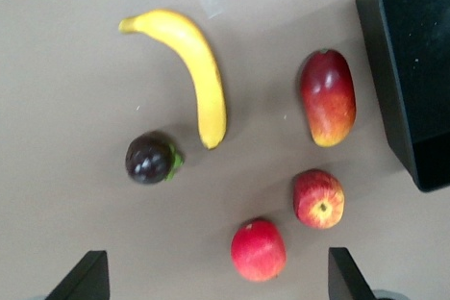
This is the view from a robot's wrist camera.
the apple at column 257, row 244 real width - 72 mm
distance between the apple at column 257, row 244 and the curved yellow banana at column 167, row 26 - 298 mm
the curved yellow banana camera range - 422 mm
